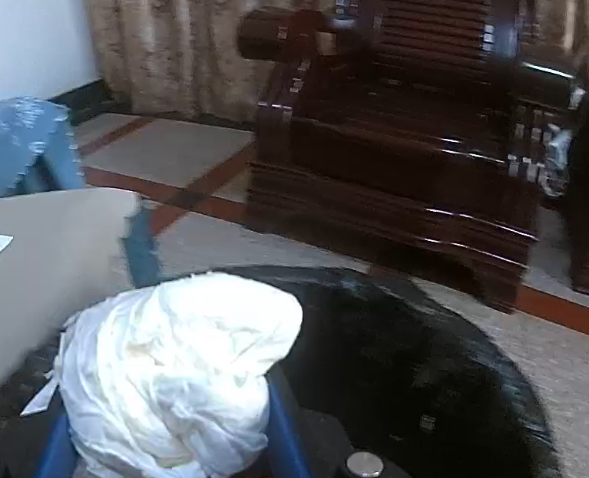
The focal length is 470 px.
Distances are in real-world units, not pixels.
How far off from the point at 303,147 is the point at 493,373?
977 millimetres

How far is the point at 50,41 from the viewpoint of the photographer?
2104mm

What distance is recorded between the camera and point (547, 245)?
4.418ft

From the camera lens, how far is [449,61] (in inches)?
55.78

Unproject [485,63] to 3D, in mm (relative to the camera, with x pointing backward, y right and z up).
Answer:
(-1360, 644, 553)

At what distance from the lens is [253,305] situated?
0.11 meters

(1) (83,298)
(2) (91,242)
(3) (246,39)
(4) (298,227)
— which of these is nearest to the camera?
(1) (83,298)

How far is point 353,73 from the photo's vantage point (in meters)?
1.56

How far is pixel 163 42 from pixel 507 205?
177.8cm

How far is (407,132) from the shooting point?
1.11 meters

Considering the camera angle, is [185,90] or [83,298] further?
[185,90]

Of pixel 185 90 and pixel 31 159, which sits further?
pixel 185 90

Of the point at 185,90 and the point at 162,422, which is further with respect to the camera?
the point at 185,90

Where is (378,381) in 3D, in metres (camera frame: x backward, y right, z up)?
(-0.323, 0.063, -0.099)

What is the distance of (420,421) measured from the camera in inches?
11.73

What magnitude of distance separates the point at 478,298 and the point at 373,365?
90.9cm

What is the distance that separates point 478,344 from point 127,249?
1.315ft

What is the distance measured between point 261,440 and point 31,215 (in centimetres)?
47.3

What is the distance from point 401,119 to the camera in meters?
1.19

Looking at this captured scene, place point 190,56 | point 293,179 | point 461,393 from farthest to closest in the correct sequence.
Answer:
point 190,56 → point 293,179 → point 461,393

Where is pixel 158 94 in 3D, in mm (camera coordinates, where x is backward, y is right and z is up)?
(-2245, -662, 742)

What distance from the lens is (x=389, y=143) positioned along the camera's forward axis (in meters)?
1.06

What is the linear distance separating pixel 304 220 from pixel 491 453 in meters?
1.07
